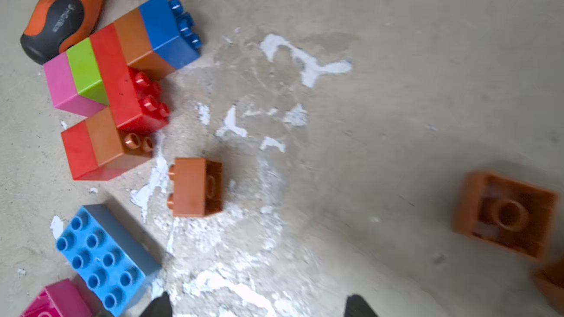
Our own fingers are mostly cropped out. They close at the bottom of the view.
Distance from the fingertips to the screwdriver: 0.218 m.
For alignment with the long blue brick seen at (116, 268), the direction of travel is left.
